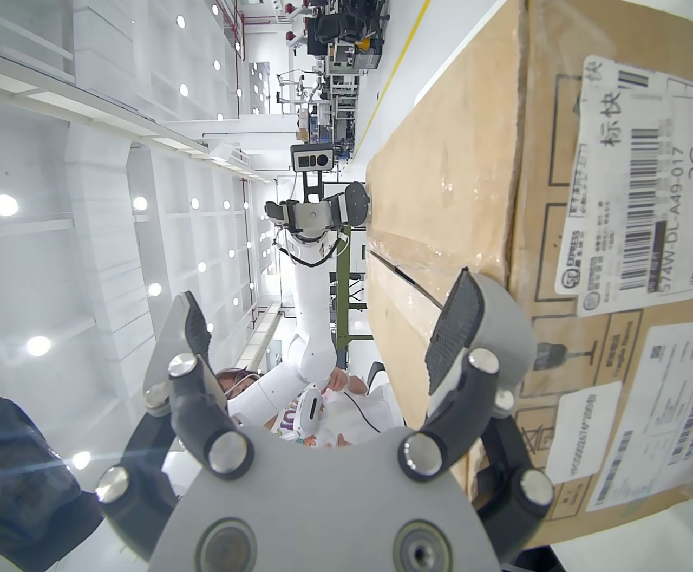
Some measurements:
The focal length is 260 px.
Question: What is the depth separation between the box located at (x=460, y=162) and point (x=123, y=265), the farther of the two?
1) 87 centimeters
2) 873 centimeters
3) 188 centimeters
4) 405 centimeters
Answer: 4) 405 centimeters

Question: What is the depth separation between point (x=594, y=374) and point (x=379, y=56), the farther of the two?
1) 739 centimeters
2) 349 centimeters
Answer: 2) 349 centimeters

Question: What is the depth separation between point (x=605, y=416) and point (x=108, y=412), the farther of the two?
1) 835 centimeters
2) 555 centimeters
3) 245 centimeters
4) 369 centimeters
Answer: 4) 369 centimeters

